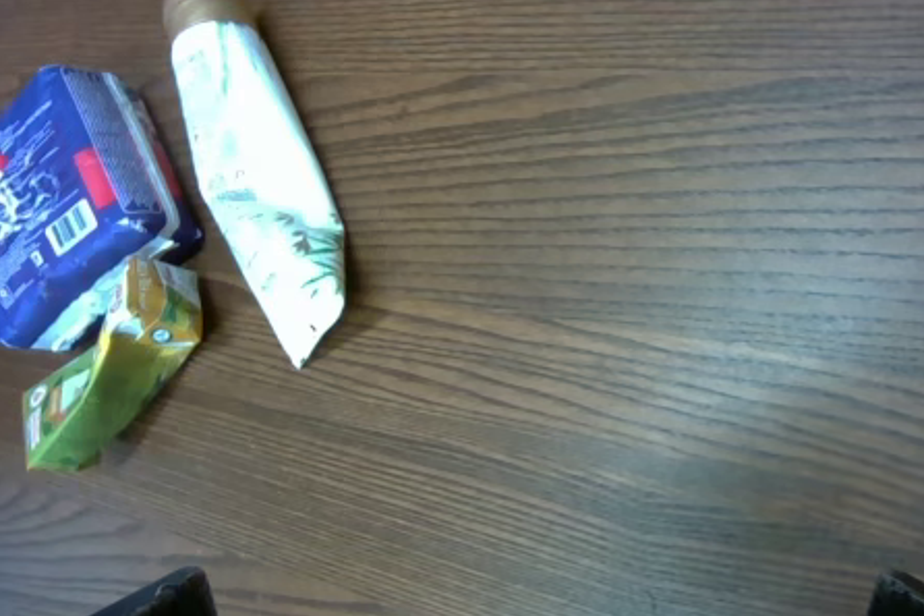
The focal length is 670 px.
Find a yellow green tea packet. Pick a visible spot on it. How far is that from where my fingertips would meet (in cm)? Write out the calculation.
Where the fingertips would meet: pixel (535, 606), depth: about 9.5 cm
Yellow green tea packet: pixel (94, 395), depth: about 36.8 cm
Ahead = object depth - fingertip depth = 36.8 - 9.5 = 27.3 cm
Right of the fingertips: about -24.4 cm
Down from the fingertips: about -1.5 cm
Total distance = sqrt(ahead^2 + right^2 + down^2) = sqrt(27.3^2 + (-24.4)^2 + (-1.5)^2) = 36.6 cm
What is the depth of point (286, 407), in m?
0.386
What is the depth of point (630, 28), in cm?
32.0
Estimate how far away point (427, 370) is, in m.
0.354
